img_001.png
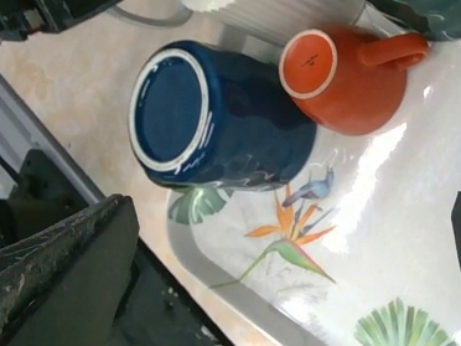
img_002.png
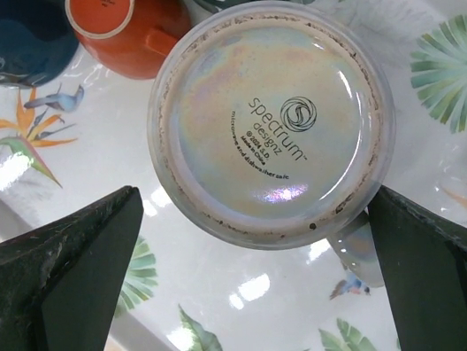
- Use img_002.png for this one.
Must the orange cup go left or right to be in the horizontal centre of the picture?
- Right.
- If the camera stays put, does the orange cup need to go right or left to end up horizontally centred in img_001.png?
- Left.
